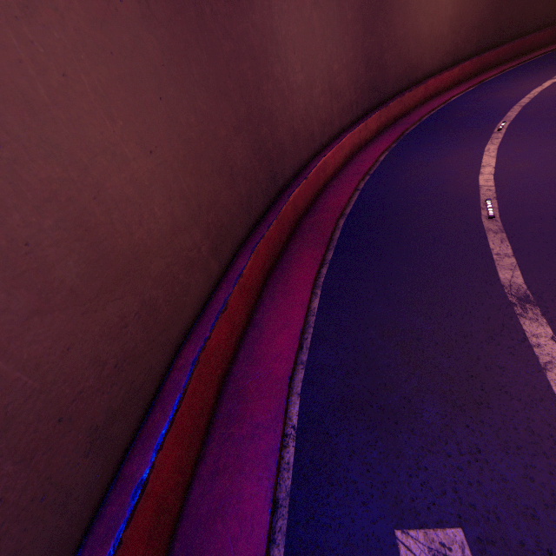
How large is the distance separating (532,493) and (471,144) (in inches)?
581

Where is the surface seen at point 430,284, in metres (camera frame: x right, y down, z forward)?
(4.13, 0.18, 7.54)

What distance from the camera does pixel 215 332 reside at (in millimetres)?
6516

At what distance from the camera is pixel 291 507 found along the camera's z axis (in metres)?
4.65

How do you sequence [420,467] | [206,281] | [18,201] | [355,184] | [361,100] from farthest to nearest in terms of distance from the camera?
[361,100]
[355,184]
[206,281]
[420,467]
[18,201]

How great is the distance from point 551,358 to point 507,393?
121cm

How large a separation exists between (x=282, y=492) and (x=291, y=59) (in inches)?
557

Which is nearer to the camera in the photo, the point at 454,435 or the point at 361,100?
the point at 454,435

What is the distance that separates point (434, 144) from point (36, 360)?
1797 cm

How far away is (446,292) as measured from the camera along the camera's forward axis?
720cm

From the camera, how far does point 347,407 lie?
18.5ft

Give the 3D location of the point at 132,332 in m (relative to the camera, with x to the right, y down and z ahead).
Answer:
(-2.62, 0.98, 5.00)

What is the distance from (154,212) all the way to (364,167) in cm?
1228

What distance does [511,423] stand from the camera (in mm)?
4734

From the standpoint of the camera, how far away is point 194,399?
5578 millimetres

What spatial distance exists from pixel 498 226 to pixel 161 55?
10.2 metres

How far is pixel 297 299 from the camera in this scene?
828cm

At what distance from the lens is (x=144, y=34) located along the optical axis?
5574 mm

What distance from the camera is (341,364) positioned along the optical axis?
6.42 meters

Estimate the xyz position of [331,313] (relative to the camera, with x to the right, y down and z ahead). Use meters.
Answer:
(1.48, 0.97, 7.70)

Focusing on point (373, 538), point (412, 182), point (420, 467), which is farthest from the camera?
point (412, 182)

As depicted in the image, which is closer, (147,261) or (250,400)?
(147,261)

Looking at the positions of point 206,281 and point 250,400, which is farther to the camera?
point 206,281
